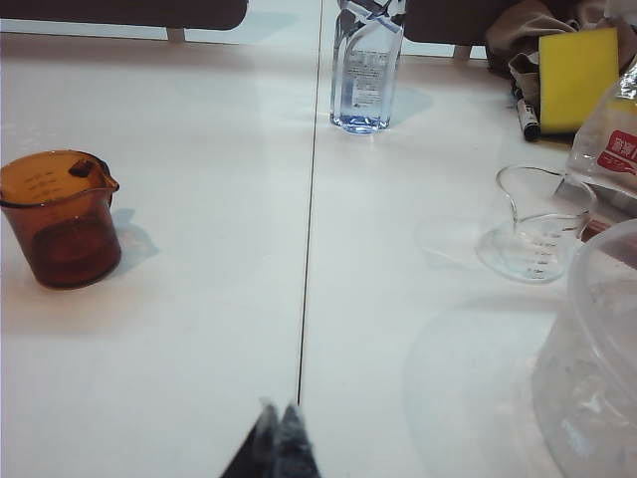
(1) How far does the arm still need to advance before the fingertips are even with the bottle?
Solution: 14.3 in
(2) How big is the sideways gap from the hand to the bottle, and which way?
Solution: 1.6 in to the right
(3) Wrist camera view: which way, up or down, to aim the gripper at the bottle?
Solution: Up
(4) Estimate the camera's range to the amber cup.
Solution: 9.9 in
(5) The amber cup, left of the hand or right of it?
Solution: Left
